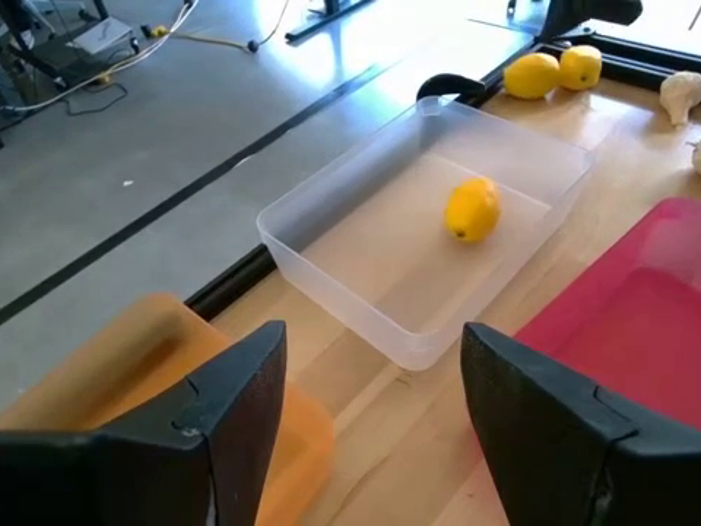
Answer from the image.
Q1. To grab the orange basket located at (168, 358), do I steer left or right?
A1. left

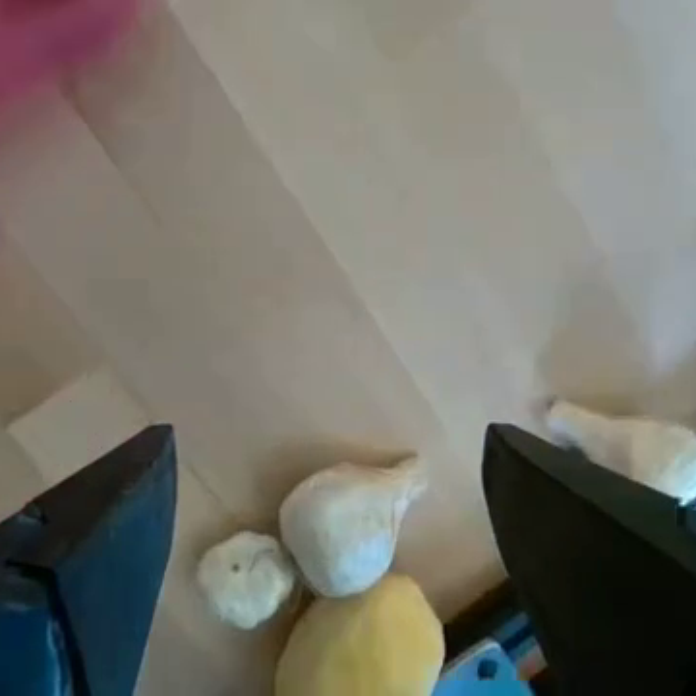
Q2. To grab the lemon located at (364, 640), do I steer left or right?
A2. right

